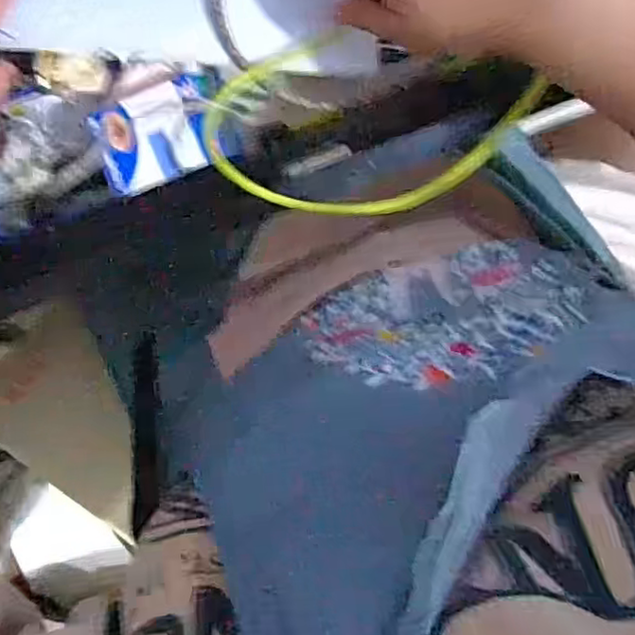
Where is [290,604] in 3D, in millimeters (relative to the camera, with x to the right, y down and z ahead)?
(-12, 88, 214)

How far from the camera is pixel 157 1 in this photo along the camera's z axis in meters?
0.45

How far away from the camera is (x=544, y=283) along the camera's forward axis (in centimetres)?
34.3

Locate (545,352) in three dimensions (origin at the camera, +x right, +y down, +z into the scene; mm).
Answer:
(87, 11, 284)

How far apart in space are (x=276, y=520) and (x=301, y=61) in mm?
302

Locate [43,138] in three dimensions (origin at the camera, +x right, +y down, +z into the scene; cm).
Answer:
(-19.0, -12.3, 40.2)

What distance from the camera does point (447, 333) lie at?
0.996ft

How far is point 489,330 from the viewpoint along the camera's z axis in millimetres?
301

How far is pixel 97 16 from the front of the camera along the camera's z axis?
43.9cm

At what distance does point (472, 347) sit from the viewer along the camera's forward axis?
29.4 cm

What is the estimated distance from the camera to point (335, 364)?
0.977ft

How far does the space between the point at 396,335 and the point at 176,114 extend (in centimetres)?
20.6

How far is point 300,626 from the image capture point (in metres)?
0.21

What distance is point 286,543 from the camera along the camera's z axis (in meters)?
0.23
